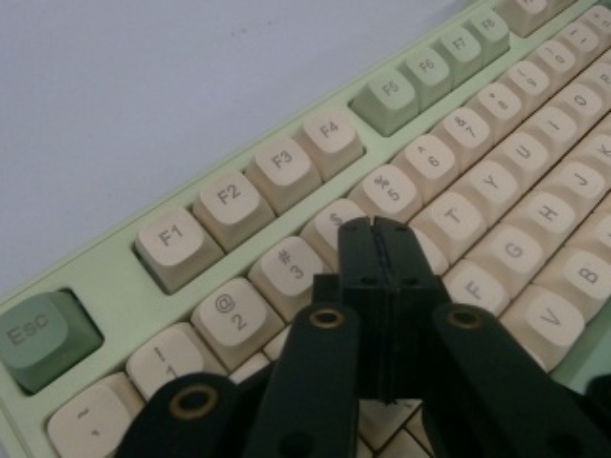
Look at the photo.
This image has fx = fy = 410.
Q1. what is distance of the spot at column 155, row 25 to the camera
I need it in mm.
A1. 220 mm.

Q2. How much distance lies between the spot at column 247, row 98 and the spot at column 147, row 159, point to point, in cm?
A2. 5.3 cm.

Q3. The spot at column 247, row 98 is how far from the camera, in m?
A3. 0.192 m.

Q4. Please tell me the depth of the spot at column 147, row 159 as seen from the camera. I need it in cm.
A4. 17.4 cm.

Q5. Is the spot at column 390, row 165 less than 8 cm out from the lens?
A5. No.

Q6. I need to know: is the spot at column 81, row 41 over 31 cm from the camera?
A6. No.

